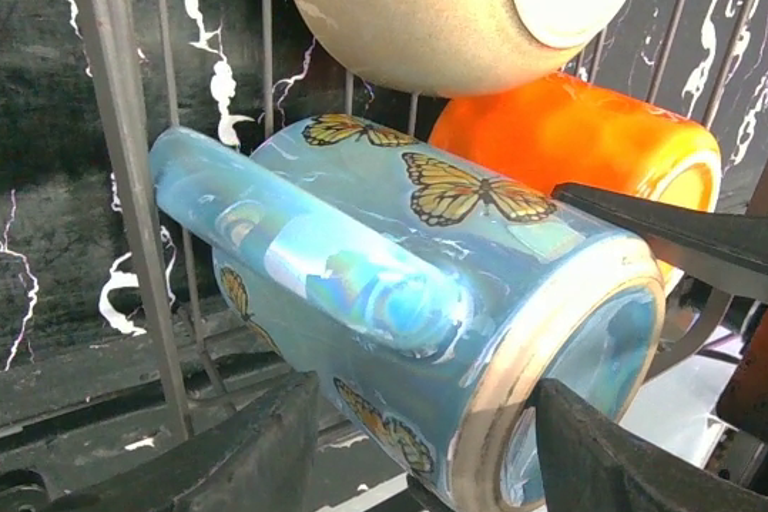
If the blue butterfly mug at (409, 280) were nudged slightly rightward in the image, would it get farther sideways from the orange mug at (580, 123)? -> no
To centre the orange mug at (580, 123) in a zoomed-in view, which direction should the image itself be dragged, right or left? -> left
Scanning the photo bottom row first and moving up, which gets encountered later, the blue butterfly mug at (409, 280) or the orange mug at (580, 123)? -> the orange mug
